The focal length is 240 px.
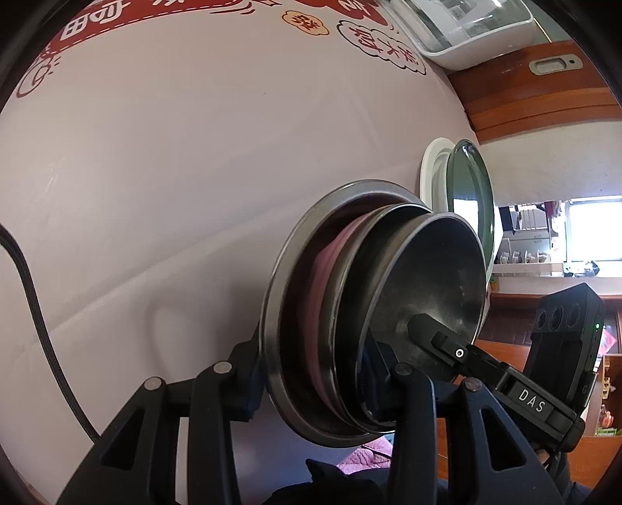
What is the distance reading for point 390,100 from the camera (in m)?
0.209

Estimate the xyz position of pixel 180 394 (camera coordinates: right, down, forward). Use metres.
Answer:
(-0.047, 0.047, 0.068)

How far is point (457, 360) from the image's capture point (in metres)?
0.113

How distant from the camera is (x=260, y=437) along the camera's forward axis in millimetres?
128

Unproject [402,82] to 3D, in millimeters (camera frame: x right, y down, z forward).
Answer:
(123, -239, 231)

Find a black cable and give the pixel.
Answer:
(34, 310)

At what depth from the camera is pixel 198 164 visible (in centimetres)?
11.5

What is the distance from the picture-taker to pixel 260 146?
5.29 inches

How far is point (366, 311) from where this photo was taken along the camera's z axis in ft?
0.248

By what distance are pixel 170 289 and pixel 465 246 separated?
6.29 inches

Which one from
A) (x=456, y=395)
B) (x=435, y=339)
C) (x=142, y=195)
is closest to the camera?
(x=456, y=395)

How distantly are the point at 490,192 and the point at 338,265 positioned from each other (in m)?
0.318

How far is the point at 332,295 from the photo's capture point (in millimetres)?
80

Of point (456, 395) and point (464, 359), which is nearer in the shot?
point (456, 395)

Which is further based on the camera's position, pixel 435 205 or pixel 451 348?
pixel 435 205

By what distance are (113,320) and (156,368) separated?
0.113 feet

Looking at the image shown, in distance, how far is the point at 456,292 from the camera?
0.126m

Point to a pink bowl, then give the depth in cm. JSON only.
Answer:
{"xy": [330, 256], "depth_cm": 8.9}

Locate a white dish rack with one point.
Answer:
[467,27]

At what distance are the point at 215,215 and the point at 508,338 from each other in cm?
313.1
